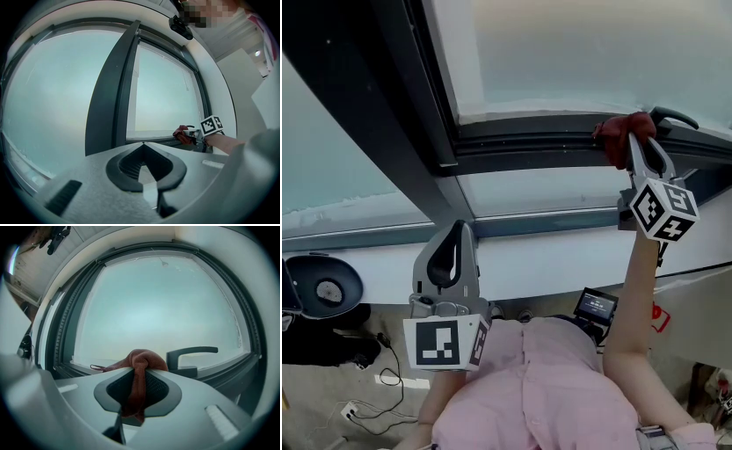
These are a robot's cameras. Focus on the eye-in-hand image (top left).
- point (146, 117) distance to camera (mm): 346
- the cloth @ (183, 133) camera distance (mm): 311
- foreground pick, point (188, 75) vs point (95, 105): point (95, 105)
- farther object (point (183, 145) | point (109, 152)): point (183, 145)
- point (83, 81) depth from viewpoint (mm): 223
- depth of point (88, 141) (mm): 145
